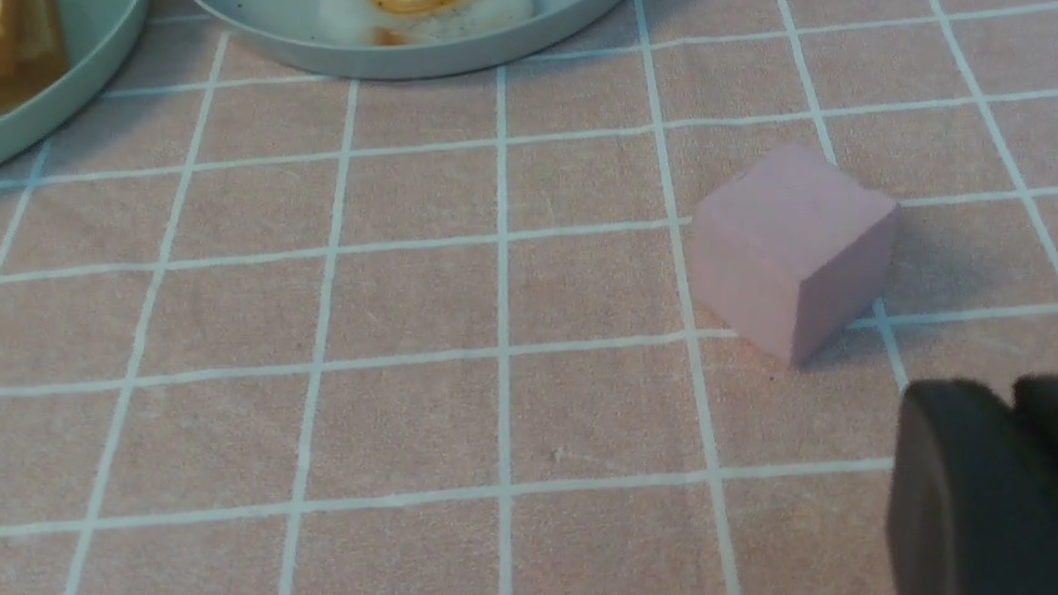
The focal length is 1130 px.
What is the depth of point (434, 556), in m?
0.251
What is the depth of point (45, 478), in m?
0.274
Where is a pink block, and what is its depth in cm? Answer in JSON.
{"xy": [793, 230], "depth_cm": 26.2}
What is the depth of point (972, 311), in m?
0.286
